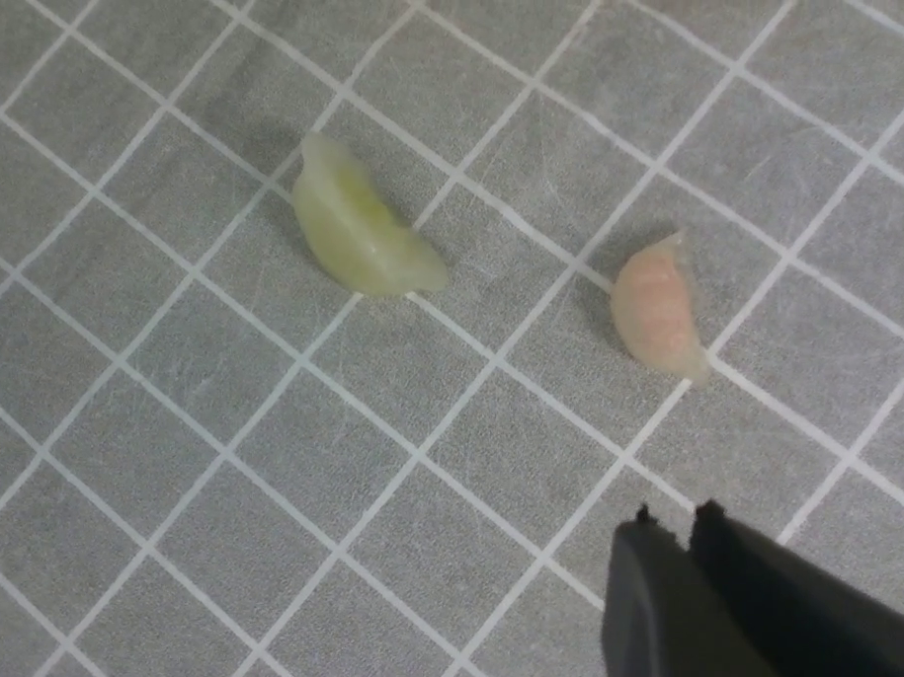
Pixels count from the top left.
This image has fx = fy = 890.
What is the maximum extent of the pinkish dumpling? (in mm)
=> I'd say 38 millimetres.
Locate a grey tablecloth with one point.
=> 66,346
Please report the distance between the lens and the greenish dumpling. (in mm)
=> That's 275 millimetres.
